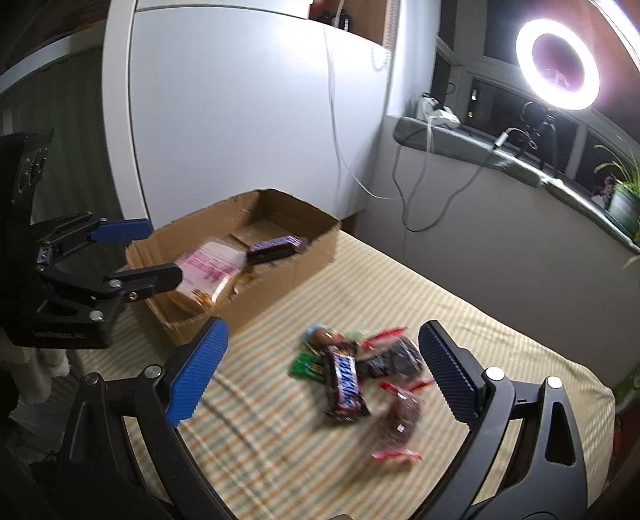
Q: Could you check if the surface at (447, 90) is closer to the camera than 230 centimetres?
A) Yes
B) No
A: A
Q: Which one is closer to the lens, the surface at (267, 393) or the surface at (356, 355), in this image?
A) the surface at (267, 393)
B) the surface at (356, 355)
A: A
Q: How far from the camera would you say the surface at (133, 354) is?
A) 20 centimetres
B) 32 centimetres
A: A
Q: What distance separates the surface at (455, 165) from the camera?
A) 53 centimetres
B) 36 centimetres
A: A
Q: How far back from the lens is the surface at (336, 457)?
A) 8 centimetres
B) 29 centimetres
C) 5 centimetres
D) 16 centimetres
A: D
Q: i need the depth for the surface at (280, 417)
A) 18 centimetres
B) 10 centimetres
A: A
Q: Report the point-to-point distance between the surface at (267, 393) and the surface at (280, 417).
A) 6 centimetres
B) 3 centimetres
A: B
